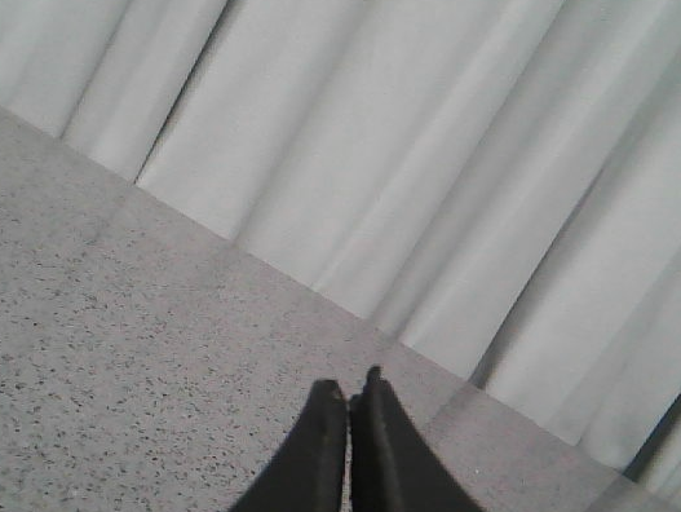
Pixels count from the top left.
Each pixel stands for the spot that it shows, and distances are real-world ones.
Distance from pixel (74,136) to pixel (279,115)? No need to be exact.
~19 centimeters
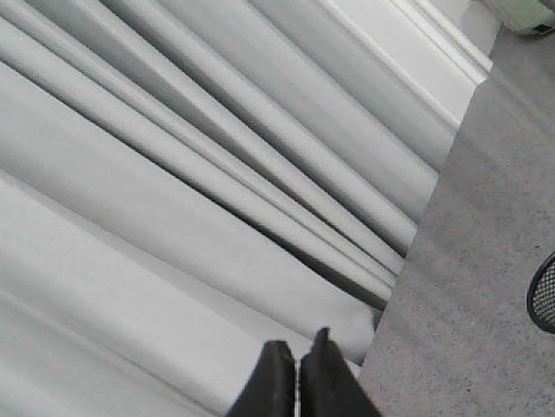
Distance from pixel (377,104) to pixel (94,53)? No need to be exact.
~49 centimeters
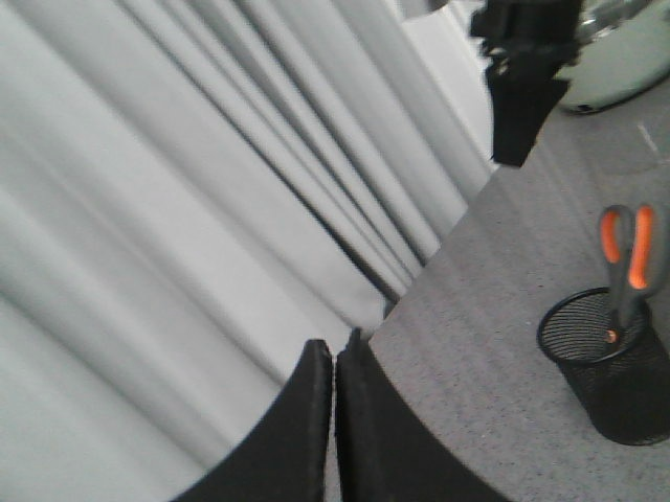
Distance from pixel (185,433) to pixel (347,446)? No need to be exact.
~64 centimeters
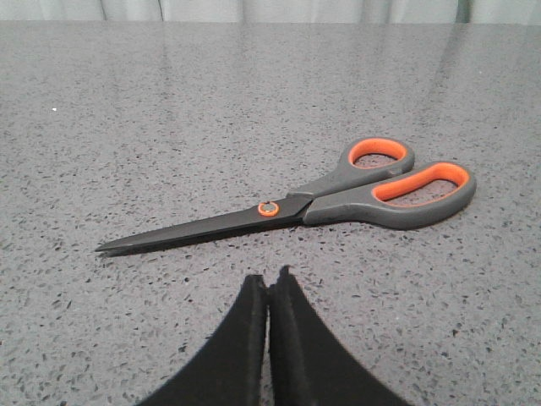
Distance from pixel (461,382) to pixel (79,71)? No need to be exact.
~39 centimeters
